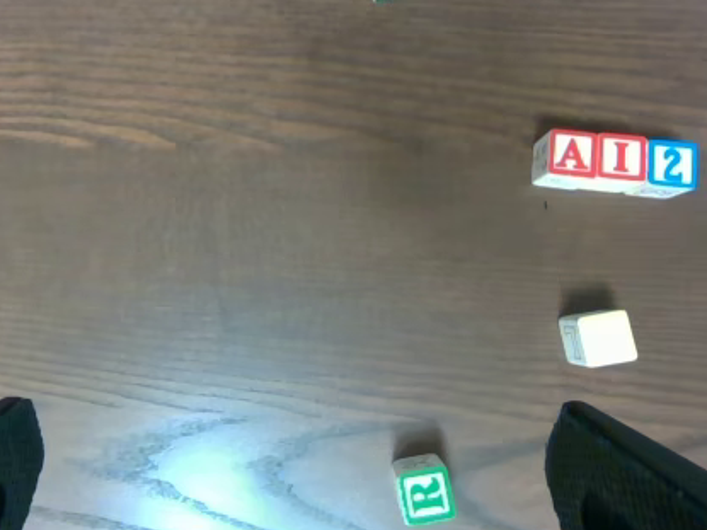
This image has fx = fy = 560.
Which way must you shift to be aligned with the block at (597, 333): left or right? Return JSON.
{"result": "right"}
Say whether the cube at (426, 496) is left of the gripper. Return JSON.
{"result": false}
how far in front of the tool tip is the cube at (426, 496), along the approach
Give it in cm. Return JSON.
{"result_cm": 15}
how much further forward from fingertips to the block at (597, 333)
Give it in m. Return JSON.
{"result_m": 0.20}
